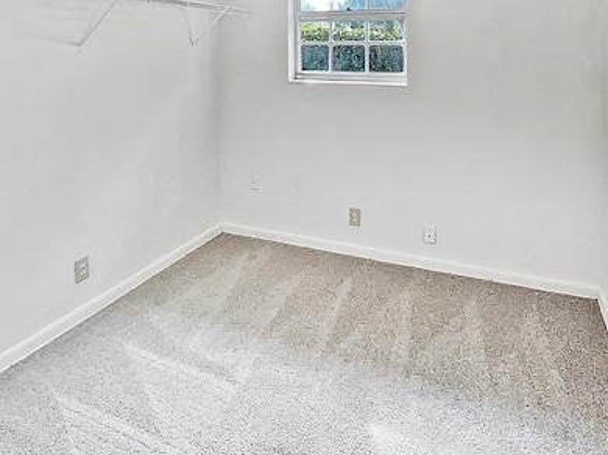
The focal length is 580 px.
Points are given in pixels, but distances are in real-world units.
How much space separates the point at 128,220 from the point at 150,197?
9.1 inches

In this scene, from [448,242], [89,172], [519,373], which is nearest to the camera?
[519,373]

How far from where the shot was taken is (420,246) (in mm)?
3643

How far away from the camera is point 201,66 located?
3.89 meters

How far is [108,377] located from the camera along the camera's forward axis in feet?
8.06

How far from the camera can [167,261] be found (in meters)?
3.72

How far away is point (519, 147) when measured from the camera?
10.6ft

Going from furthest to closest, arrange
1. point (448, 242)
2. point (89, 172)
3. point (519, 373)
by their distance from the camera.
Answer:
point (448, 242), point (89, 172), point (519, 373)

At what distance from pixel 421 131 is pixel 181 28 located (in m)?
1.61

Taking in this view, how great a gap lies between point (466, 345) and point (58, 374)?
1809 mm

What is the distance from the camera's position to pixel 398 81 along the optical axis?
358 centimetres

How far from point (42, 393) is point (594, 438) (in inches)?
82.9

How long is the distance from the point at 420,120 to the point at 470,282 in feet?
3.38

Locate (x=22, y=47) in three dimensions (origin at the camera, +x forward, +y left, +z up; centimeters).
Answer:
(254, 117, 75)

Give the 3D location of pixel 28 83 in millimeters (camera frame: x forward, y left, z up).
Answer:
(2582, 1164, 611)

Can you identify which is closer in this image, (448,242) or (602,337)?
(602,337)

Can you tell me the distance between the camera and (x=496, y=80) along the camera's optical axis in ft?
10.6

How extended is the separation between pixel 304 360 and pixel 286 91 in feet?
6.57

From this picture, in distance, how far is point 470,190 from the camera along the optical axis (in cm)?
341

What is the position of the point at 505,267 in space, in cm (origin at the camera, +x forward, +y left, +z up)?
(340, -122, -24)

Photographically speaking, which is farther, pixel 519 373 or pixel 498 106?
pixel 498 106

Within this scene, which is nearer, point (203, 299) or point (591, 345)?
point (591, 345)

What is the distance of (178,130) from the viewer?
3709 millimetres
